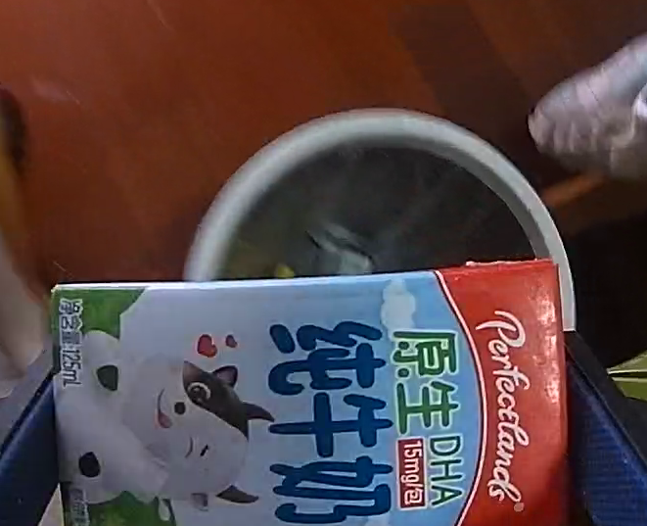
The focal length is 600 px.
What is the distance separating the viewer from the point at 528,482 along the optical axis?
0.306ft

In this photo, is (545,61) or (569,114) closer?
(569,114)

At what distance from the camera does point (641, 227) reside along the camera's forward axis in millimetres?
717

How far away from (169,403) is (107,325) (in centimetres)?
1.7

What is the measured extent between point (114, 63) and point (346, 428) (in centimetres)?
60.5

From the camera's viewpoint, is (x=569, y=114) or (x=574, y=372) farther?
(x=569, y=114)

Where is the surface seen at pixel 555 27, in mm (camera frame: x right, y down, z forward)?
(320, -310, 730)

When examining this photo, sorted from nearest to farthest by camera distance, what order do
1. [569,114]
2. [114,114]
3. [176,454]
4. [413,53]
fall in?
[176,454]
[569,114]
[114,114]
[413,53]

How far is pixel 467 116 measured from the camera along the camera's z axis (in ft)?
2.244

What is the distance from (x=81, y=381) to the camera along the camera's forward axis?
0.319 ft

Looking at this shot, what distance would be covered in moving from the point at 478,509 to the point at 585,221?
49.1 centimetres

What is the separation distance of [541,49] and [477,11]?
0.335 feet

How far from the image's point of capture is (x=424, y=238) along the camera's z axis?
491mm

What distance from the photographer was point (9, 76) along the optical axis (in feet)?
1.876

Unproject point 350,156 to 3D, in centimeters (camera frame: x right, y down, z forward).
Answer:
(1.8, -6.8, 38.3)

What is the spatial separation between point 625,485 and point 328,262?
1.650 ft

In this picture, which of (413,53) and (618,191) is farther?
(413,53)

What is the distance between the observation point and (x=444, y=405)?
9.5cm

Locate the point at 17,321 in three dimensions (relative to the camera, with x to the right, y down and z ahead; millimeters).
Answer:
(-141, 31, 253)

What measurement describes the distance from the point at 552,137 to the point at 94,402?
1.467 feet

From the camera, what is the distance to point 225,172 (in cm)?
61.6

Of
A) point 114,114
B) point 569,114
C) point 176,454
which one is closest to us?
point 176,454

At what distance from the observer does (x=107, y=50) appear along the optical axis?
0.599 metres
